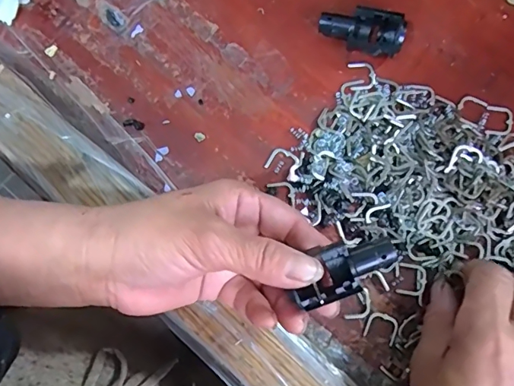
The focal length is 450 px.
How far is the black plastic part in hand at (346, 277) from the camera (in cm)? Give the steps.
Edge pixels: (291, 292), (398, 252)
Real size ≈ 5.4 cm
Size in the image = √((398 - 291)² + (292 - 252)²) = 114 px
Depth = focal length · real size / size in the image = 450 · 5.4 / 114 = 21.3 cm
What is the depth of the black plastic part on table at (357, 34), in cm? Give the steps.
Edge pixels: (318, 22), (405, 37)
Real size ≈ 5.7 cm
Size in the image = √((405 - 318)² + (37 - 22)²) = 88 px
Depth = focal length · real size / size in the image = 450 · 5.7 / 88 = 29.1 cm
